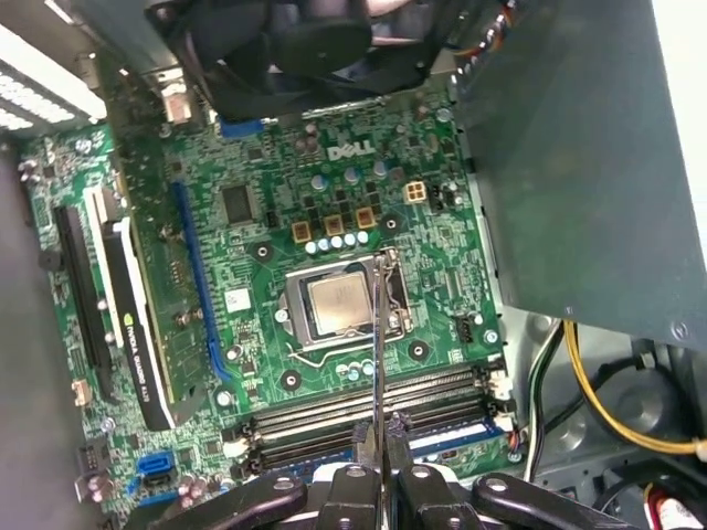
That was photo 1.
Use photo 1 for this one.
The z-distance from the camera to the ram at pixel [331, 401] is 10 inches.
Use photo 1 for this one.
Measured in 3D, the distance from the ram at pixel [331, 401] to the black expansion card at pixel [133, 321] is 5 inches.
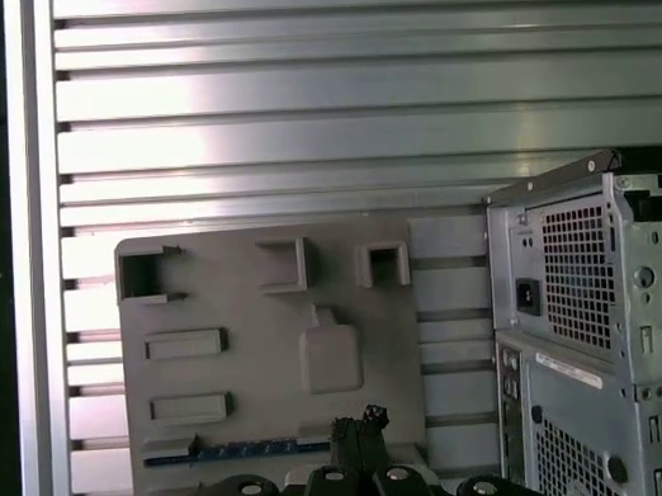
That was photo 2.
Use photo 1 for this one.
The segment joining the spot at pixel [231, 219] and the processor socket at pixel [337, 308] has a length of 3 inches.
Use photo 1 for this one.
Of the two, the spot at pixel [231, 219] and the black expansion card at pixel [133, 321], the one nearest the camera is the black expansion card at pixel [133, 321].
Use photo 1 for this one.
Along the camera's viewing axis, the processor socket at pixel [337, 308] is 10 inches out.
